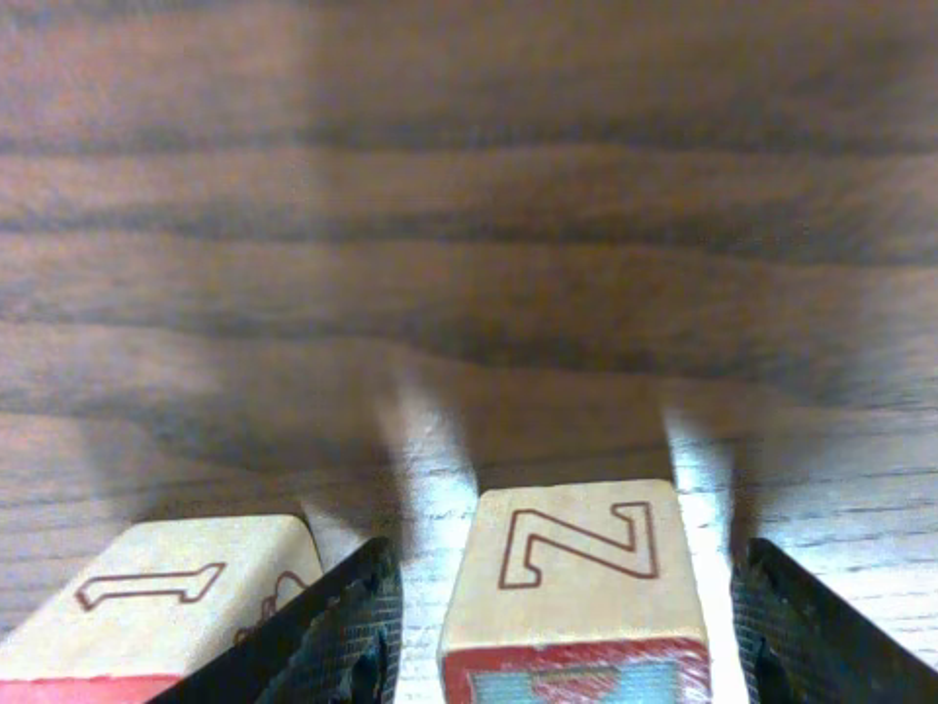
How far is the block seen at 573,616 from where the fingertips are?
Approximately 0.03m.
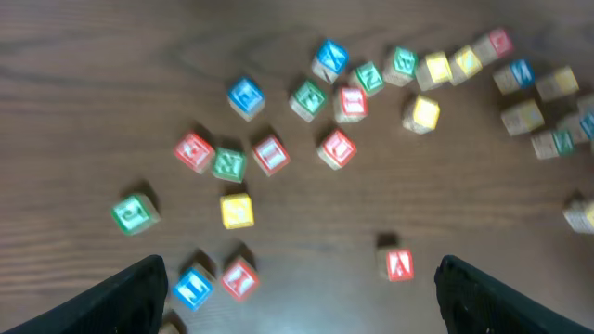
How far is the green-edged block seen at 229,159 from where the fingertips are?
Approximately 0.24m.
